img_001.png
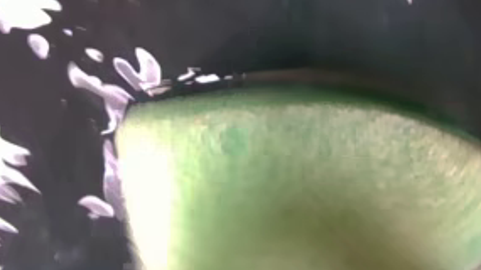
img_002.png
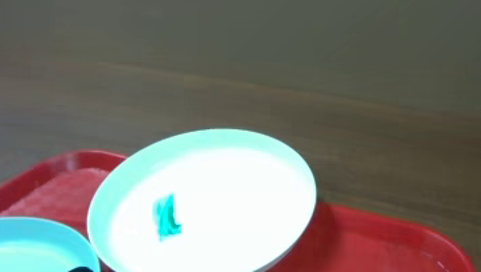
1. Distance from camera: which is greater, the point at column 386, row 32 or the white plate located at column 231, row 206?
point at column 386, row 32
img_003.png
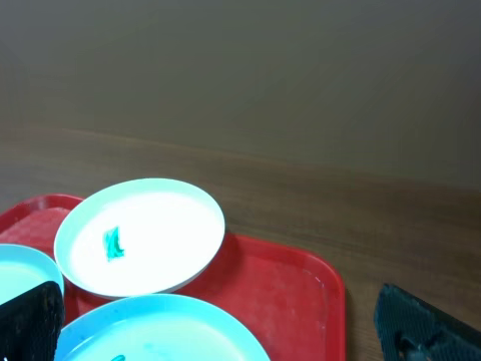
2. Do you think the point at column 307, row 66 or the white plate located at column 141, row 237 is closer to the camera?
white plate located at column 141, row 237
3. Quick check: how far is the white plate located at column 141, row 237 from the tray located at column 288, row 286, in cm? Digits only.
17.8
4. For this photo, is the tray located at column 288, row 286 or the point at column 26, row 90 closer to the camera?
tray located at column 288, row 286
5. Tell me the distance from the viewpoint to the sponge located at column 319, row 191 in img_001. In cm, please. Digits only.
8.5
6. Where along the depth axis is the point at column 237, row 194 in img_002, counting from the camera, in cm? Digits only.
40.9
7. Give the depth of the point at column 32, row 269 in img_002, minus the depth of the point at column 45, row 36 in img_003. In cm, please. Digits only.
-27.2
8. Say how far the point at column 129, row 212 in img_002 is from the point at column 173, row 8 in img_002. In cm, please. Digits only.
38.4
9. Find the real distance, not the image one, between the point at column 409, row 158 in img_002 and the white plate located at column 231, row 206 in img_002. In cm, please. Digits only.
21.4
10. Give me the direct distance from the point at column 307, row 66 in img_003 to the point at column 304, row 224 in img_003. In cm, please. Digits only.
27.1
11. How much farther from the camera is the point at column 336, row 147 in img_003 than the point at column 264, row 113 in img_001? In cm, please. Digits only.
51.2
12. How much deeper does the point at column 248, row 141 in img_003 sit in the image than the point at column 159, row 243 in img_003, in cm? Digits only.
25.4
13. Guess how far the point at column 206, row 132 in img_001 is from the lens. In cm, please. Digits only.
8.5
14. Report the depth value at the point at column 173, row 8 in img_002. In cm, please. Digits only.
67.8
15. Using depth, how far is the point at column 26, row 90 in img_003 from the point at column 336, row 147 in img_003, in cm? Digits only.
67.3
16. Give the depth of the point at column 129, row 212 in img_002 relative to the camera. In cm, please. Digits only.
39.2
